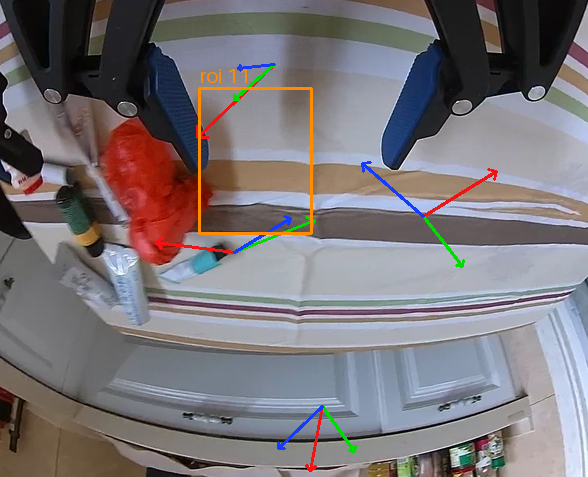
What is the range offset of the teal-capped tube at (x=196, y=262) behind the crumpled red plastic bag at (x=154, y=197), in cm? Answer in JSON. {"result_cm": 8.1}
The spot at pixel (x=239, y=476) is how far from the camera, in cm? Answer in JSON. {"result_cm": 51.0}
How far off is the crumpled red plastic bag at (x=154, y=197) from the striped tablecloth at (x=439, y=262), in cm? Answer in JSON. {"result_cm": 23.4}
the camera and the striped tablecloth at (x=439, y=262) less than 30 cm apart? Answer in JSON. {"result": true}
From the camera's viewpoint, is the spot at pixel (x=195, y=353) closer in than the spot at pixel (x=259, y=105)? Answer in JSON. {"result": false}
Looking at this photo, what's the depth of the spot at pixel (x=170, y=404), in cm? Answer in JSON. {"result_cm": 56.9}
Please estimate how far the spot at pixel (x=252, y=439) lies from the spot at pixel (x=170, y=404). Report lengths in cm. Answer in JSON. {"result_cm": 22.2}
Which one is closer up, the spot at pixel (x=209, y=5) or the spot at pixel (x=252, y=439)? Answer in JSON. {"result": "spot at pixel (x=209, y=5)"}
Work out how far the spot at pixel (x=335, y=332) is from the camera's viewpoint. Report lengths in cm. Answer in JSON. {"result_cm": 34.1}
